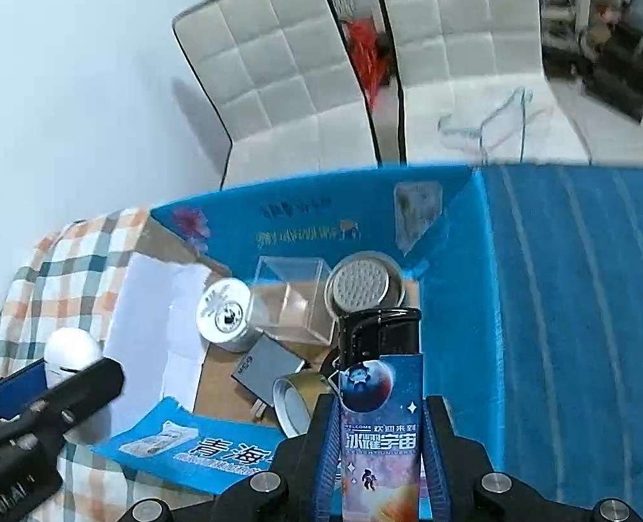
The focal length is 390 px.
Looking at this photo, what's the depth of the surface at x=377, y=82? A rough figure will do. 1.58 metres
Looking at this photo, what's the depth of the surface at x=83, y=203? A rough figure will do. 0.77 metres
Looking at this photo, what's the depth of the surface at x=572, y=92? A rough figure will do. 1.33 metres
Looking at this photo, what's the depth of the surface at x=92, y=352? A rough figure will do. 0.15 metres
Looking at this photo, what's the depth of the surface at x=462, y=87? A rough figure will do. 0.90 metres
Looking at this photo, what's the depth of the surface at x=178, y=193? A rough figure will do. 1.11 metres
